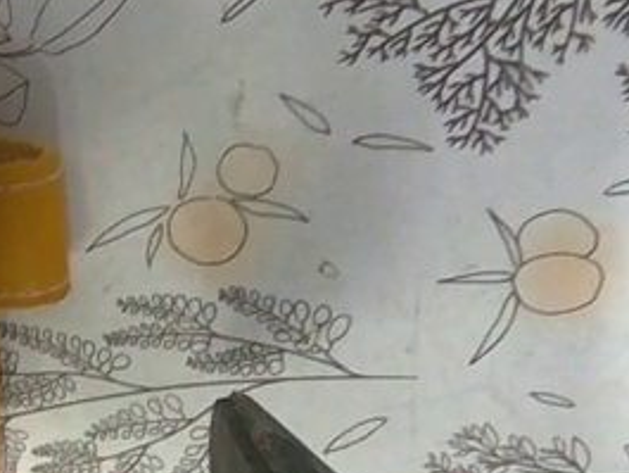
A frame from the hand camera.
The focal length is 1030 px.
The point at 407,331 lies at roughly 15.2 centimetres from the camera.
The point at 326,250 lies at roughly 14.8 centimetres from the camera.
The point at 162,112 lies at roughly 14.3 centimetres from the camera.
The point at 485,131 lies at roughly 14.0 centimetres from the camera.
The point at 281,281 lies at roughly 15.1 centimetres from the camera.
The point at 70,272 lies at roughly 15.3 centimetres from the camera.
